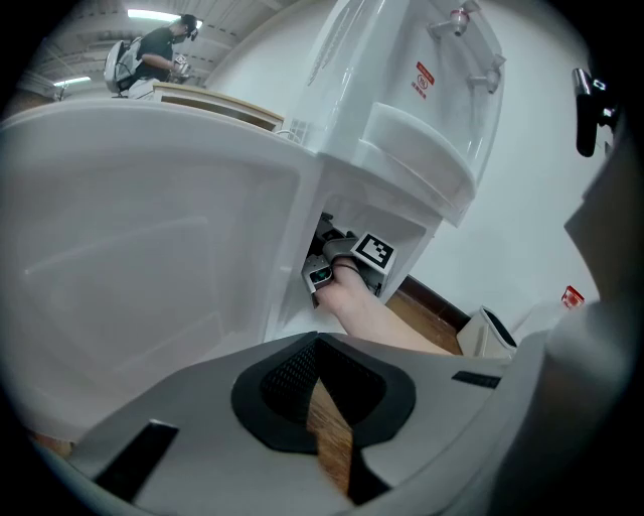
Question: Checking: how far is pixel (223, 240) from my camera right now in inches?
Answer: 4.3in

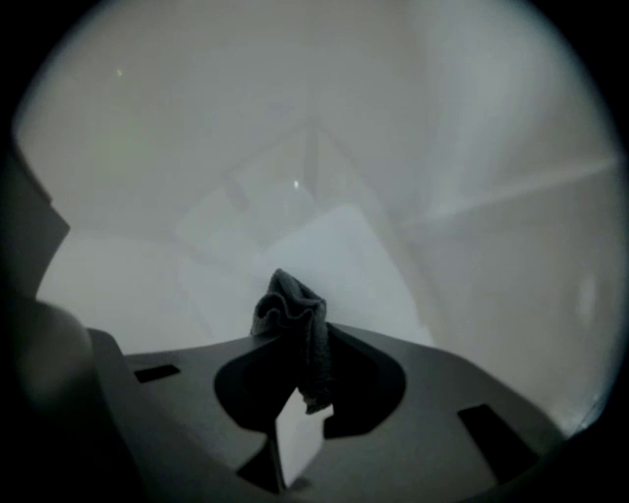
Question: Checking: how far is pixel (211, 268) from my camera right now in inches?
Answer: 4.7in

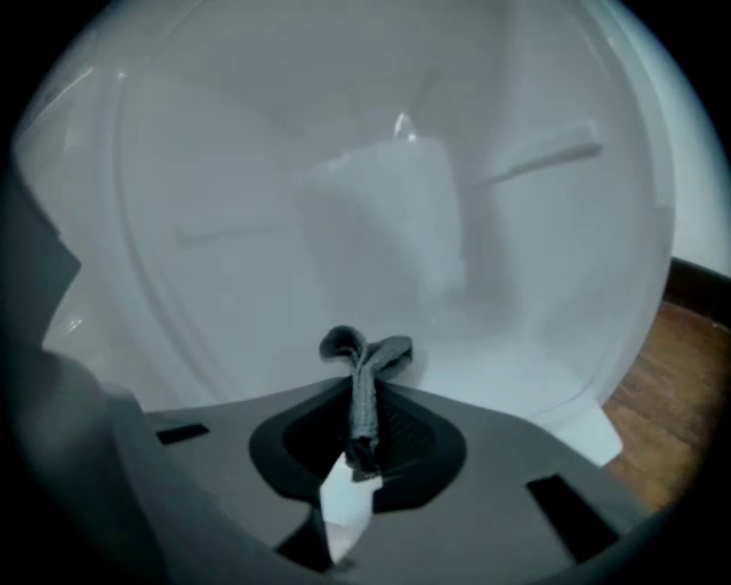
Question: Checking: how far is the dark grey cloth located at (363, 376) from my camera right now in inches?
Answer: 3.9in

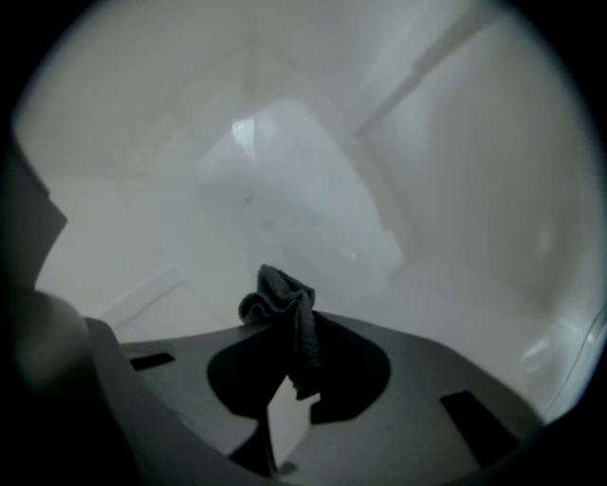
Question: Checking: how far is pixel (305, 129) from my camera right now in inches?
Answer: 3.8in

